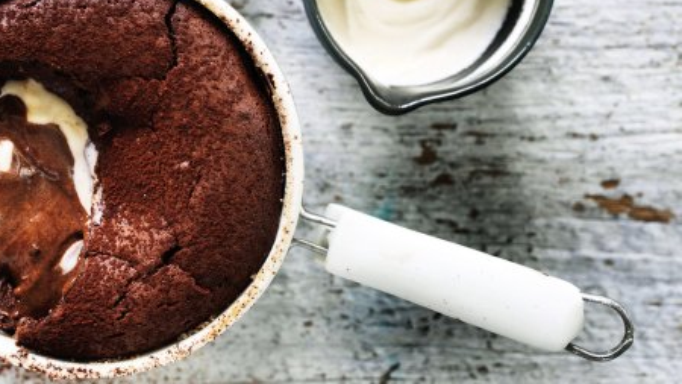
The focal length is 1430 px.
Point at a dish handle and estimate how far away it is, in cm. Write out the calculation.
Location: (459, 281)
Endpoints: (302, 214), (632, 342)
Size in pixels = sqrt((632 - 302)**2 + (342 - 214)**2) = 354 px
True size ~ 12.5 cm
Depth = focal length * true size / size in pixels = 1430 * 12.5 / 354 = 50.5 cm
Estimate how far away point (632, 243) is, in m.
0.581
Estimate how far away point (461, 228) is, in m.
0.581
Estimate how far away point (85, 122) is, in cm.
52.9
